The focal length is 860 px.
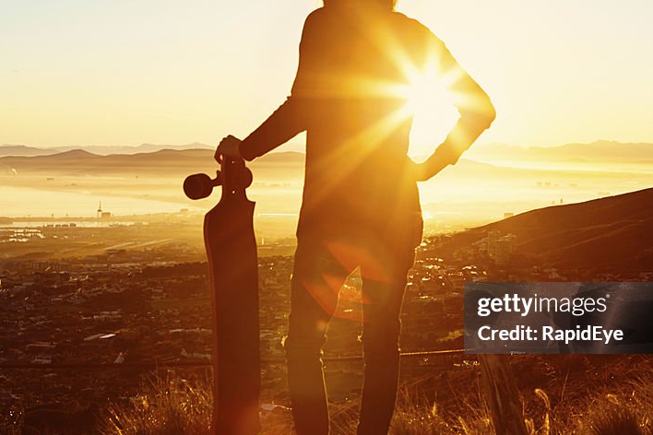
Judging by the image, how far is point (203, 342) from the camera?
85.1 feet

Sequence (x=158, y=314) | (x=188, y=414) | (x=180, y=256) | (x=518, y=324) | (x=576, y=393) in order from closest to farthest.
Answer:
(x=188, y=414) → (x=576, y=393) → (x=518, y=324) → (x=158, y=314) → (x=180, y=256)

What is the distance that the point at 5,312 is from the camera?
122 ft

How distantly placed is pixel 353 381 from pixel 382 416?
12669 mm

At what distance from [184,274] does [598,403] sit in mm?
48770

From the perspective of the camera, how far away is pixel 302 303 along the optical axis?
3.34 meters

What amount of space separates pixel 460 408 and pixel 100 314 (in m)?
33.0

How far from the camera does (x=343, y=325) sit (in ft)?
82.4

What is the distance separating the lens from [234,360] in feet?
11.9

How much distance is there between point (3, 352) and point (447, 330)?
13940 mm

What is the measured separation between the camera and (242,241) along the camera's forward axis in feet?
11.9

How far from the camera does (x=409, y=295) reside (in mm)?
31601

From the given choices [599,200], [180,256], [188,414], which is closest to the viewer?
[188,414]

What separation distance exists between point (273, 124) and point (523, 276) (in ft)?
102

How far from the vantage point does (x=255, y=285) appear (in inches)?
147

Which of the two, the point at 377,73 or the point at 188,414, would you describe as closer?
the point at 377,73

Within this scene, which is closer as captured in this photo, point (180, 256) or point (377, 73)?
point (377, 73)

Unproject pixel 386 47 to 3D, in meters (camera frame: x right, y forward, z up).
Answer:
(0.23, 3.31, 0.66)

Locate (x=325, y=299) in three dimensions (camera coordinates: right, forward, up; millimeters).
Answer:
(-5, 3329, -315)

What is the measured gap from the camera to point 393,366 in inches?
134

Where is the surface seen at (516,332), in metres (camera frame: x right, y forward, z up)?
(4.07, 18.21, -2.45)

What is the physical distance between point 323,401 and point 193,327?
88.2ft

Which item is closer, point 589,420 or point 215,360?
point 215,360
